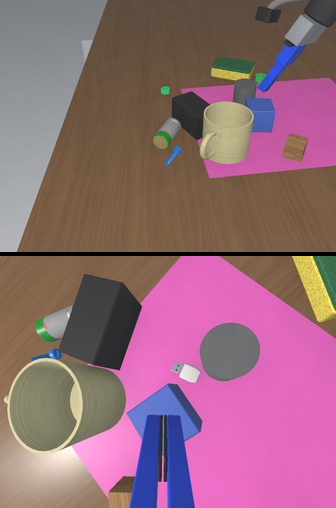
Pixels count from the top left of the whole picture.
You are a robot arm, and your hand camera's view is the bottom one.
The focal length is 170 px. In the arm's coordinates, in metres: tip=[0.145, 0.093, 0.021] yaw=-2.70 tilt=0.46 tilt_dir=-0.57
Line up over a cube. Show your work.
Cube: pixel (167, 406)
Where the gripper would land: (171, 417)
Error right in the picture: about -0.004 m
Error up in the picture: about 0.010 m
Picture right, in the arm's axes = (cos(yaw), sin(yaw)) = (cos(-2.70), sin(-2.70)) = (-0.904, -0.427)
Picture up, in the arm's axes = (-sin(yaw), cos(yaw)) = (0.427, -0.904)
Move = error right * picture right + error up * picture up = -0.004 * (-0.904, -0.427) + 0.010 * (0.427, -0.904) = (0.008, -0.007) m
New position = tip + move = (0.145, 0.093) + (0.008, -0.007) = (0.153, 0.086) m
Distance to move = sqrt(0.008^2 + (-0.007)^2) = 0.011 m
Lined up already (within 0.02 m)? 0.011 < 0.02, so yes
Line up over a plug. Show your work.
Plug: pixel (186, 372)
Where the gripper would land: (171, 417)
Error right in the picture: about 0.008 m
Error up in the picture: about 0.045 m
Picture right, in the arm's axes = (cos(yaw), sin(yaw)) = (cos(-2.70), sin(-2.70)) = (-0.904, -0.427)
Picture up, in the arm's axes = (-sin(yaw), cos(yaw)) = (0.427, -0.904)
Move = error right * picture right + error up * picture up = 0.008 * (-0.904, -0.427) + 0.045 * (0.427, -0.904) = (0.012, -0.044) m
New position = tip + move = (0.145, 0.093) + (0.012, -0.044) = (0.157, 0.049) m
Distance to move = sqrt(0.012^2 + (-0.044)^2) = 0.046 m
Lined up already (within 0.02 m)? 0.046 >= 0.02, so no
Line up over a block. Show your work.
Block: pixel (121, 494)
Where the gripper would land: (171, 417)
Error right in the picture: about -0.056 m
Error up in the picture: about -0.085 m
Picture right, in the arm's axes = (cos(yaw), sin(yaw)) = (cos(-2.70), sin(-2.70)) = (-0.904, -0.427)
Picture up, in the arm's axes = (-sin(yaw), cos(yaw)) = (0.427, -0.904)
Move = error right * picture right + error up * picture up = -0.056 * (-0.904, -0.427) + (-0.085) * (0.427, -0.904) = (0.014, 0.101) m
New position = tip + move = (0.145, 0.093) + (0.014, 0.101) = (0.159, 0.194) m
Distance to move = sqrt(0.014^2 + 0.101^2) = 0.102 m
Lined up already (within 0.02 m)? 0.102 >= 0.02, so no
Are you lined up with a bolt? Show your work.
Bolt: pixel (51, 355)
Where the gripper would land: (171, 417)
Error right in the picture: about -0.180 m
Error up in the picture: about 0.068 m
Picture right, in the arm's axes = (cos(yaw), sin(yaw)) = (cos(-2.70), sin(-2.70)) = (-0.904, -0.427)
Picture up, in the arm's axes = (-sin(yaw), cos(yaw)) = (0.427, -0.904)
Move = error right * picture right + error up * picture up = -0.180 * (-0.904, -0.427) + 0.068 * (0.427, -0.904) = (0.192, 0.015) m
New position = tip + move = (0.145, 0.093) + (0.192, 0.015) = (0.337, 0.108) m
Distance to move = sqrt(0.192^2 + 0.015^2) = 0.193 m
Lined up (within 0.02 m)? 0.193 >= 0.02, so no
